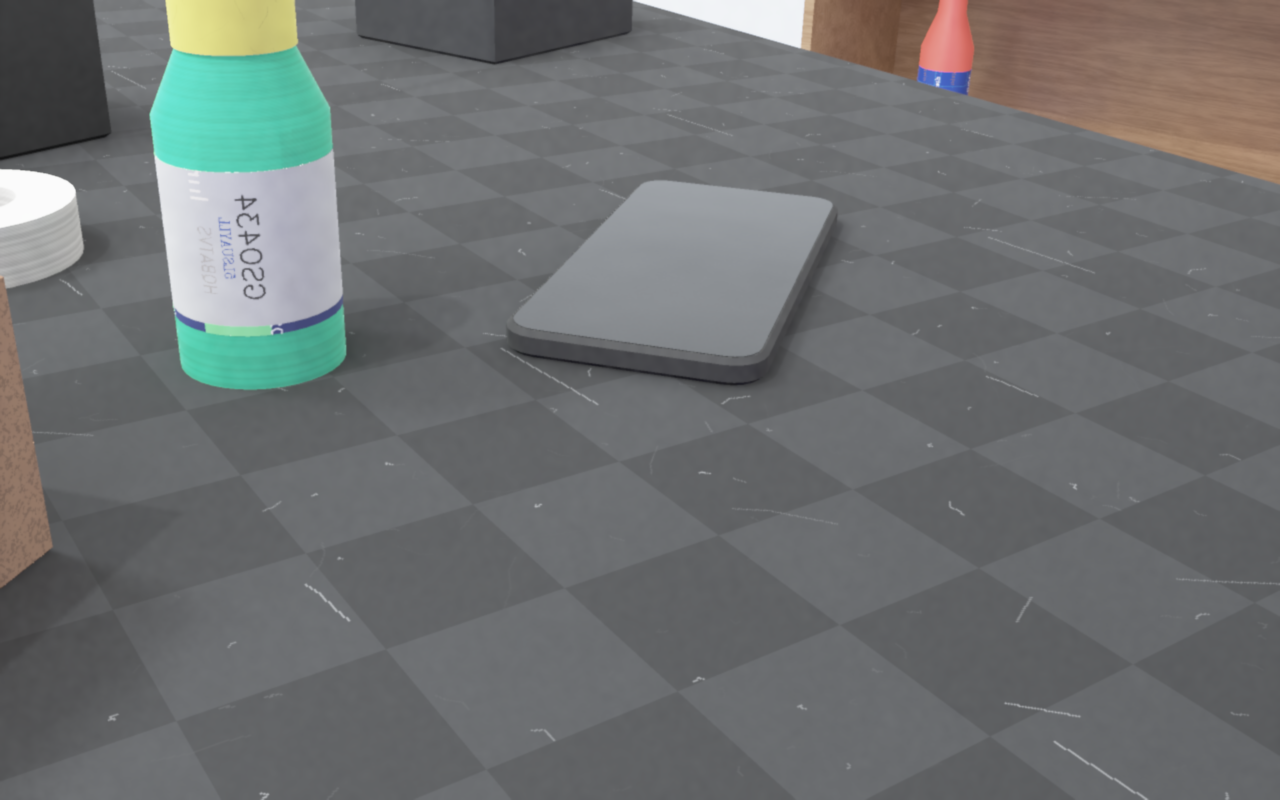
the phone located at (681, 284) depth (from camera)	40.9 cm.
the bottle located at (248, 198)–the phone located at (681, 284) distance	13.3 cm.
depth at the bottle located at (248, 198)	33.1 cm.
